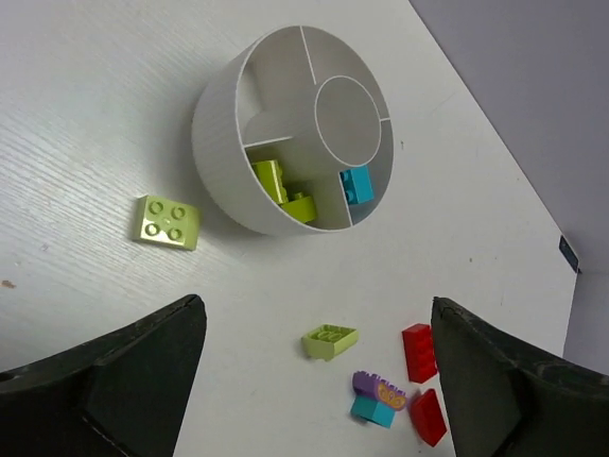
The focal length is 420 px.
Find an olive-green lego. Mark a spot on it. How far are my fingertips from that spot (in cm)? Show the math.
Where the fingertips would meet: pixel (316, 306), depth ≈ 14.9 cm
Olive-green lego: pixel (166, 222), depth ≈ 30.0 cm
Forward = object depth - fingertip depth = 30.0 - 14.9 = 15.1 cm
Right of the fingertips ≈ -11.4 cm
Down from the fingertips ≈ -4.3 cm
Straight-line distance = √(forward² + right² + down²) = √(15.1² + (-11.4)² + (-4.3)²) = 19.4 cm
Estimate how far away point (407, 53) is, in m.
0.513
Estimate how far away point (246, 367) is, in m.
0.363
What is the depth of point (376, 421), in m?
0.423
